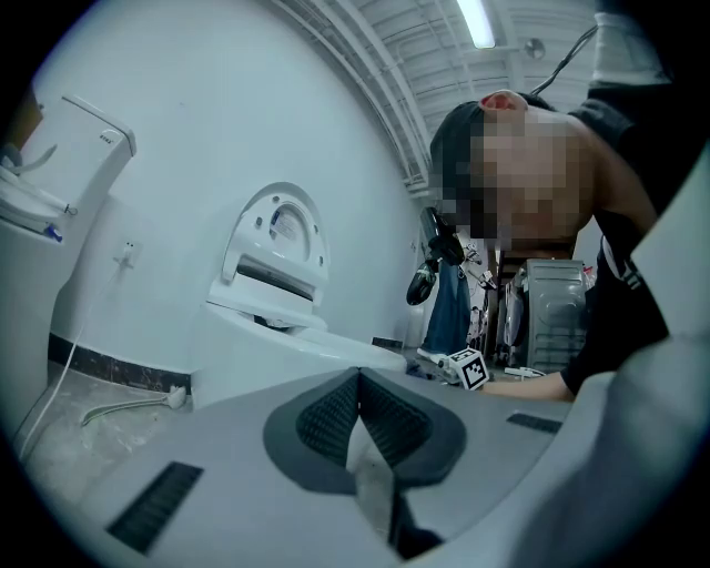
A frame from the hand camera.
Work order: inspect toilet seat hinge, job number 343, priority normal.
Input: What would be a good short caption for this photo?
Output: Gripper's view of a bathroom fixture test area
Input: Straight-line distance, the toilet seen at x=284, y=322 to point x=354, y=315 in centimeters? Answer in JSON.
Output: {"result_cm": 82.1}
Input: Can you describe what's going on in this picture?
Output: A wide-angle camera looks past a gripper with dark, textured fingers into a room with white walls and bathroom fixtures. A person with a blurred face leans in on the right. Behind them are other equipment and an exposed ceiling with a bright strip light.
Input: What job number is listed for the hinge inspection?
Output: The hinge inspection is job number 343.
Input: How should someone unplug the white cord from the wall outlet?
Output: Grip the plug, not the cord, with dry hands.
